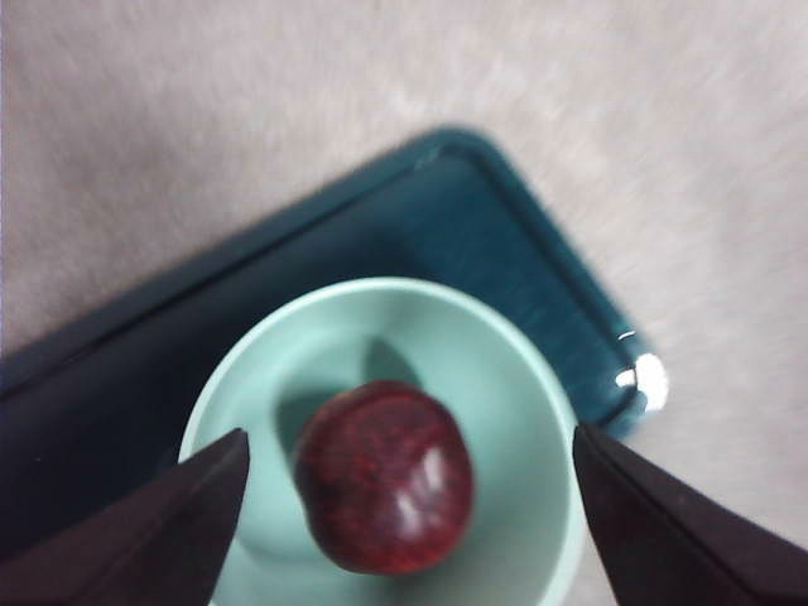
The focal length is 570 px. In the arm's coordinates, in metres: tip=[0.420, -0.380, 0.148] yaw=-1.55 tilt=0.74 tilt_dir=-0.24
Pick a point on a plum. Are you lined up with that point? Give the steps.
Plum: at (412, 506)
Where the gripper would land if lowered straight down: (377, 462)
Error right in the picture ≈ 0.010 m
Error up in the picture ≈ -0.012 m
Picture right, in the arm's axes = (cos(yaw), sin(yaw)) = (cos(-1.55), sin(-1.55)) = (0.021, -1.000)
Picture up, in the arm's axes = (-sin(yaw), cos(yaw)) = (1.000, 0.021)
Move = error right · picture right + error up · picture up = 0.010 · (0.021, -1.000) + (-0.012) · (1.000, 0.021) = (-0.012, -0.010) m
New position = tip + move = (0.420, -0.380) + (-0.012, -0.010) = (0.408, -0.390) m
Length of the move = √((-0.012)² + (-0.010)²) = 0.016 m
Lined up (within 0.02 m)? 0.016 < 0.02, so yes
